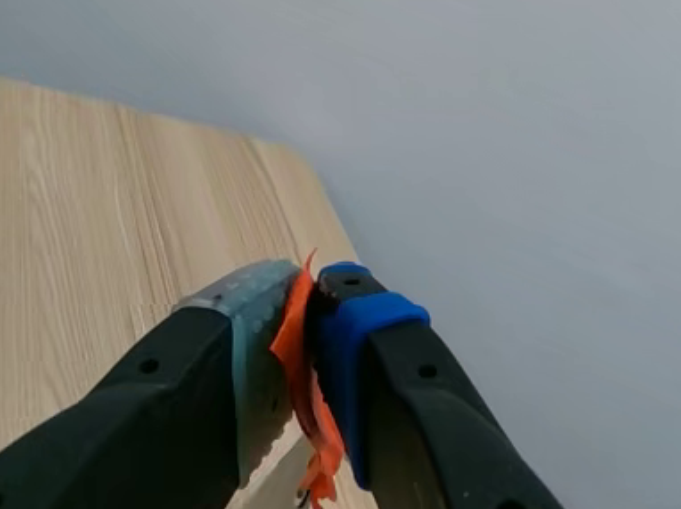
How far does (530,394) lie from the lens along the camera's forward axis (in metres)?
0.972

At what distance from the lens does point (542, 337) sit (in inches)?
36.21

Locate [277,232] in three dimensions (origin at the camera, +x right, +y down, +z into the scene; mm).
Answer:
(-62, -22, 701)

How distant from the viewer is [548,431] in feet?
3.276

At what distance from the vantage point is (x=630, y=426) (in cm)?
96.5

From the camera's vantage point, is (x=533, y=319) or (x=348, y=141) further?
(x=533, y=319)

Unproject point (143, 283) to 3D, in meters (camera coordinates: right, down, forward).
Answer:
(-0.156, 0.024, 0.563)

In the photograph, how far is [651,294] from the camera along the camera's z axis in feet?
2.801

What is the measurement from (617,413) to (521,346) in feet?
0.586

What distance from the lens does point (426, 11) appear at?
73.7cm

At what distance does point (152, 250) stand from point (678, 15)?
55.8cm

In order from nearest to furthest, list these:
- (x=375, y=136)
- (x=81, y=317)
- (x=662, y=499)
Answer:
(x=81, y=317), (x=375, y=136), (x=662, y=499)

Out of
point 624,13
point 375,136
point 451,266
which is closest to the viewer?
point 624,13

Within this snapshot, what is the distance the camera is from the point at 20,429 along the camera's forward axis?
42.3 cm

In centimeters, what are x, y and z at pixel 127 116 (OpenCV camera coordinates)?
(-21.8, -14.2, 73.1)

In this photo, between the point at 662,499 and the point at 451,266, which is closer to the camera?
the point at 451,266

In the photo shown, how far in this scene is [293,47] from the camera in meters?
0.784

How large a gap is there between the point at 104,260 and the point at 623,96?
1.807ft

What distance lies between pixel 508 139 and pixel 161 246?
0.412m

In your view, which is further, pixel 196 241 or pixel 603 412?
pixel 603 412

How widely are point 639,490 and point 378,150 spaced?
66.0cm

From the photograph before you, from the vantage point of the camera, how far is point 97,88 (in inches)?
33.76

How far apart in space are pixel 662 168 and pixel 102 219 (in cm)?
59.2
